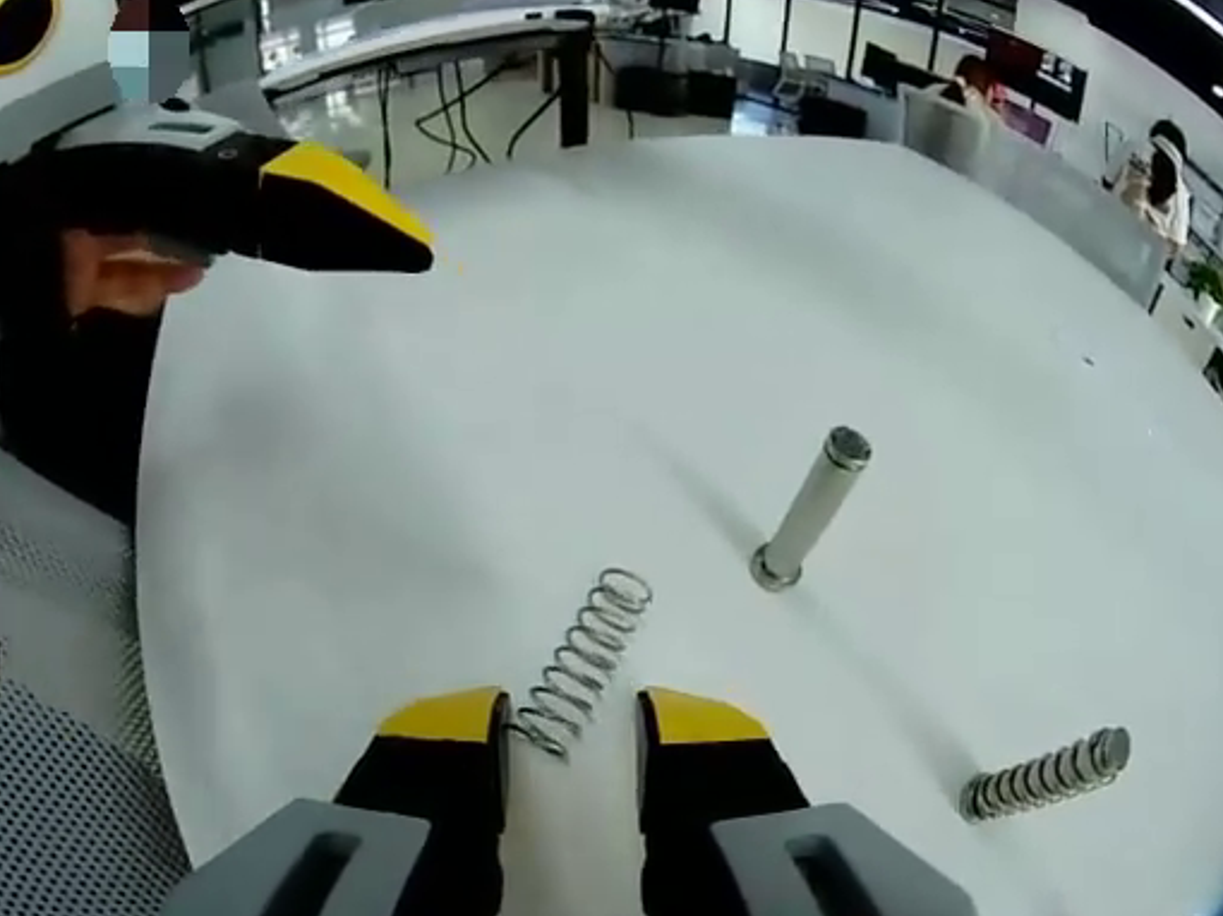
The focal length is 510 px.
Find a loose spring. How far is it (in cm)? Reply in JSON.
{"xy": [583, 663], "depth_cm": 12.9}
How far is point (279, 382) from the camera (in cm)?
20.9
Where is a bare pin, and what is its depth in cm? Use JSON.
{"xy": [811, 511], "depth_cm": 11.4}
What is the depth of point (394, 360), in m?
0.214
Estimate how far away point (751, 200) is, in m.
0.350
